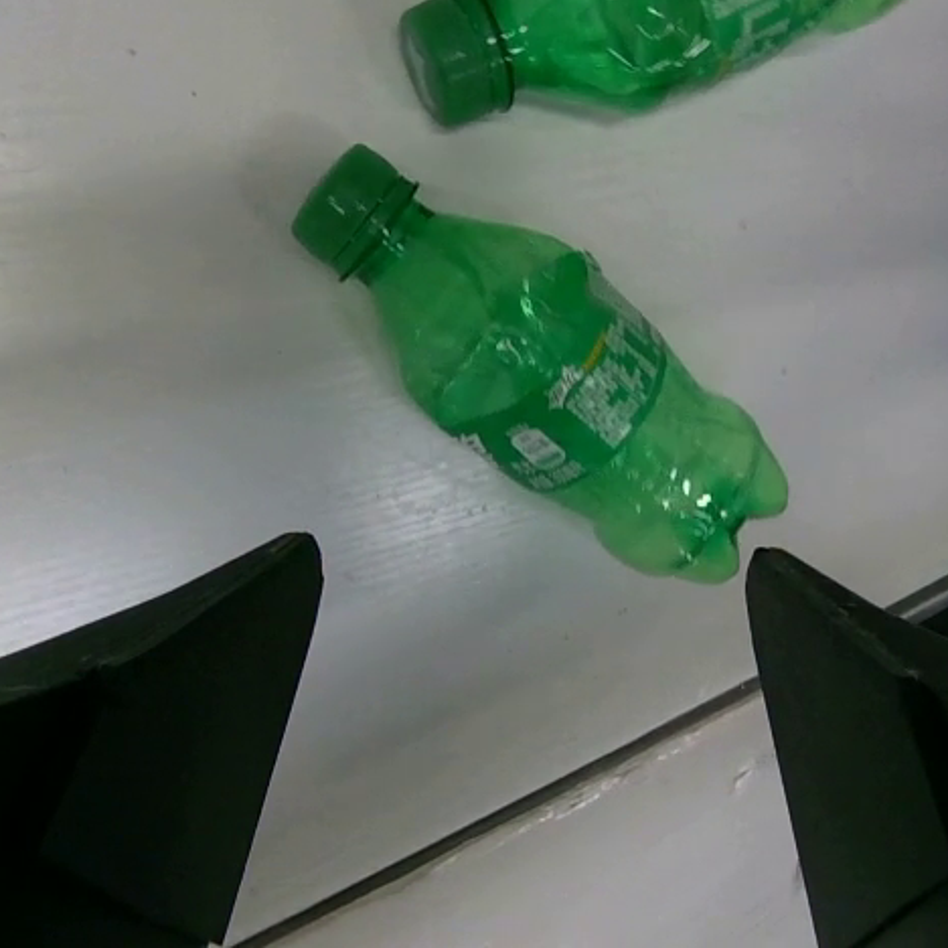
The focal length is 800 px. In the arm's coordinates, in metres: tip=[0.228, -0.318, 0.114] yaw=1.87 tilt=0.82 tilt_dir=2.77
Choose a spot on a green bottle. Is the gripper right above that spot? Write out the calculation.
Green bottle: at (527, 359)
Where the gripper would land: (346, 447)
Error right in the picture ≈ 0.033 m
Error up in the picture ≈ 0.029 m
Picture right, in the arm's axes = (cos(yaw), sin(yaw)) = (cos(1.87), sin(1.87)) = (-0.295, 0.956)
Picture up, in the arm's axes = (-sin(yaw), cos(yaw)) = (-0.956, -0.295)
Move = error right · picture right + error up · picture up = 0.033 · (-0.295, 0.956) + 0.029 · (-0.956, -0.295) = (-0.037, 0.023) m
New position = tip + move = (0.228, -0.318) + (-0.037, 0.023) = (0.191, -0.295) m
Distance to move = √((-0.037)² + 0.023²) = 0.044 m
Lined up (within 0.02 m)? 0.044 ≥ 0.02, so no
